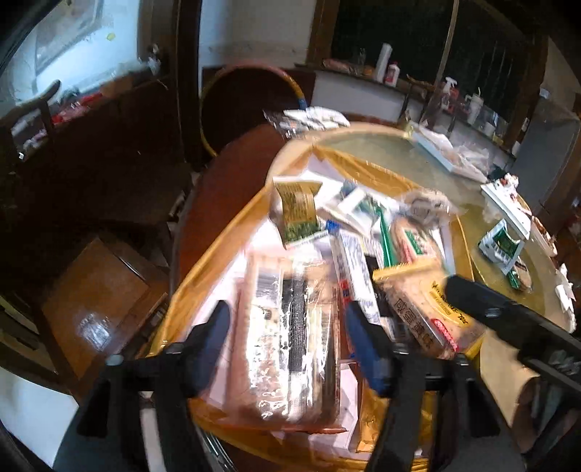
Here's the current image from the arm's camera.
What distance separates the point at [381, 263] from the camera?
18.1 centimetres.
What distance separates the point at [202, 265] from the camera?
14.1 centimetres.
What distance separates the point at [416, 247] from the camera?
19.8 centimetres.
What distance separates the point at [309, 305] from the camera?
12.6 centimetres.
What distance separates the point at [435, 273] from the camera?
15.3 centimetres.
